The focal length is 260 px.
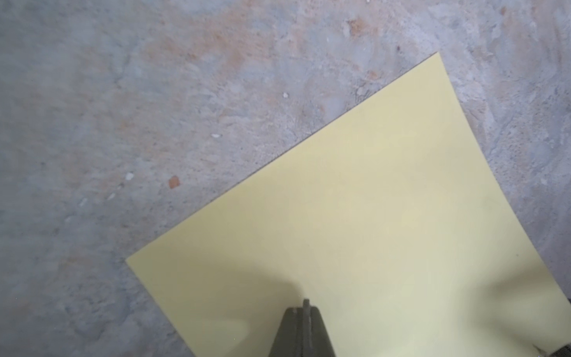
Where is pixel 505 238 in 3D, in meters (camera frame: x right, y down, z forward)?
(0.109, 0.028, 0.123)

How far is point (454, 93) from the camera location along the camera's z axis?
0.111 m

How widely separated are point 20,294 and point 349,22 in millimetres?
124

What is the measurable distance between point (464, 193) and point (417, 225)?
0.030 metres

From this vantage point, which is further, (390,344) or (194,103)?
(390,344)

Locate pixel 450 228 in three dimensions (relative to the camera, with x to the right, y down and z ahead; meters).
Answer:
(0.074, 0.021, 0.112)

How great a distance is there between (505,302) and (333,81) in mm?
131

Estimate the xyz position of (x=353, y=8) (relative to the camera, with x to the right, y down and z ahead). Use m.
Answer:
(0.026, -0.060, 0.095)

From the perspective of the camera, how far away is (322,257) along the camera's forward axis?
9.5 cm

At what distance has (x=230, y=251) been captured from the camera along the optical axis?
85 millimetres

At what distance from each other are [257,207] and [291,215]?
12 millimetres

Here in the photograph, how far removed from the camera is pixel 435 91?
10.8 centimetres

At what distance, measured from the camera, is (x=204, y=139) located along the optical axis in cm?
8.2

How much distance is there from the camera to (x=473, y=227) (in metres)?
0.116

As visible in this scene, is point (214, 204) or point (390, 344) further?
point (390, 344)

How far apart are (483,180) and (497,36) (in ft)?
0.222

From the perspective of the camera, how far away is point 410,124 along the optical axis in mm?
104

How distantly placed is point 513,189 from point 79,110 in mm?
181

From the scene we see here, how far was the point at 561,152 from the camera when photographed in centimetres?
13.8

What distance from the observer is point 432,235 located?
110 mm

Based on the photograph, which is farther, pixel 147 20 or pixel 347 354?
pixel 347 354
